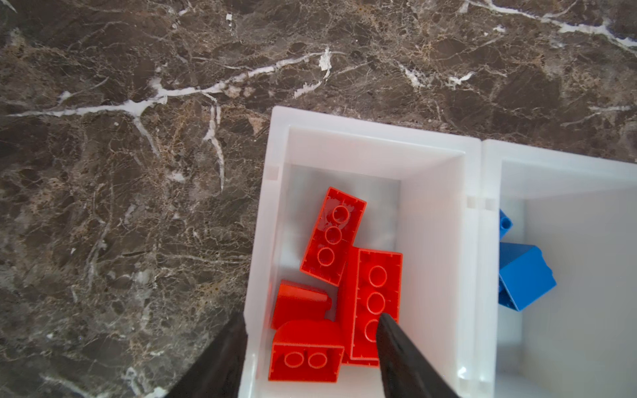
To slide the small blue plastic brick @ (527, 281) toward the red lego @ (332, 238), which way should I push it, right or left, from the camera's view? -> left
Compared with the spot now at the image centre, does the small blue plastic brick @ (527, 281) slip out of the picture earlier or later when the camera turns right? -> later
